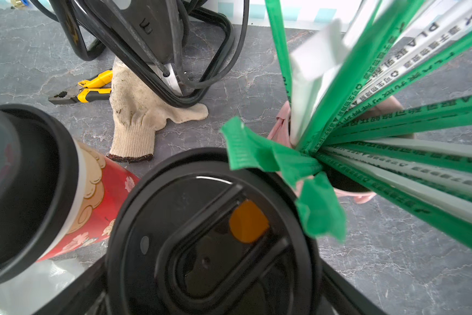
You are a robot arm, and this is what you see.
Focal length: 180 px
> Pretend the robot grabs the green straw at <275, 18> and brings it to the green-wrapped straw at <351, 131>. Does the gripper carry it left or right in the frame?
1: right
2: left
1
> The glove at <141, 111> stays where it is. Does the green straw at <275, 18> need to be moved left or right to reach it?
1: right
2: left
2
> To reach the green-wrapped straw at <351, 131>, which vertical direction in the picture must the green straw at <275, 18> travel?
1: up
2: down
2
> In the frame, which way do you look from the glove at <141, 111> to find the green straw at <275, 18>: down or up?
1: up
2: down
1
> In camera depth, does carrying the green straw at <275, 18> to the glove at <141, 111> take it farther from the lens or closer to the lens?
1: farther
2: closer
1
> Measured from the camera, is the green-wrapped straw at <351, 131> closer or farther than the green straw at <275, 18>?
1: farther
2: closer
1
